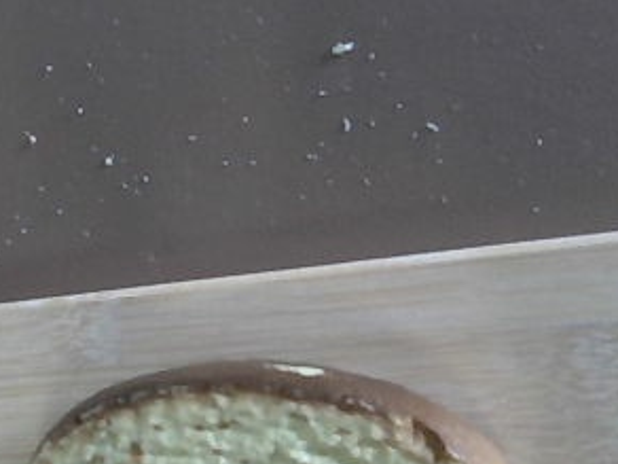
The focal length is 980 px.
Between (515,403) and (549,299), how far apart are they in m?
0.02

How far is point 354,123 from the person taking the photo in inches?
8.82

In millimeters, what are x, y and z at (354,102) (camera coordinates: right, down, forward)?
(10, -29, 224)

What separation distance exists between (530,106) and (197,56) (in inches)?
3.00

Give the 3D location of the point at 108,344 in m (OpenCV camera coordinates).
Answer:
(-0.046, 0.026, 0.221)

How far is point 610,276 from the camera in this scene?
0.20 metres

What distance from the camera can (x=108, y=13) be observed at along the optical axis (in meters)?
0.24

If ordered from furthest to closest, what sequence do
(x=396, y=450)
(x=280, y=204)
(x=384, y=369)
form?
(x=280, y=204), (x=384, y=369), (x=396, y=450)

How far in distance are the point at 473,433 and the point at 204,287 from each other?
0.216 ft

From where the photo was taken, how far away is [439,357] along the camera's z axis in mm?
205

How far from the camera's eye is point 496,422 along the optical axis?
0.667 ft

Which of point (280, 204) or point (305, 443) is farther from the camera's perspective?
point (280, 204)

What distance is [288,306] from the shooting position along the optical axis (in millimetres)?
212

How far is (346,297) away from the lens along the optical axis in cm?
21.0

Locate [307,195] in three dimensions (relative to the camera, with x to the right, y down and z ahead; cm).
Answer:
(0.0, -0.8, 22.7)

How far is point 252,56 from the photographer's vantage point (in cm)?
22.9

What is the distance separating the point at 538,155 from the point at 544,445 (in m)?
0.06

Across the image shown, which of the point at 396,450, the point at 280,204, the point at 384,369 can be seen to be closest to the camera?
the point at 396,450

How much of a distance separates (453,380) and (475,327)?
0.039 feet

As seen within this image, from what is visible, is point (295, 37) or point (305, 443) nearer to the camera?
point (305, 443)

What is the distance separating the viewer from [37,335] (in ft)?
0.74

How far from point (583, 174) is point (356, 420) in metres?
0.07
